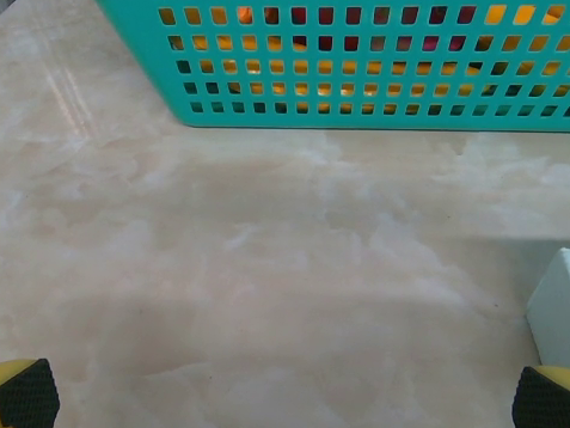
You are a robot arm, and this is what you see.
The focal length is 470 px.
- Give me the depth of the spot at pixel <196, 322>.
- 17.9 cm
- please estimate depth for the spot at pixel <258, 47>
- 19.7 cm
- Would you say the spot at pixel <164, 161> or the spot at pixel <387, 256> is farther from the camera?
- The spot at pixel <164, 161>
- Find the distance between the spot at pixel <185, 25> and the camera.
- 19.0 cm
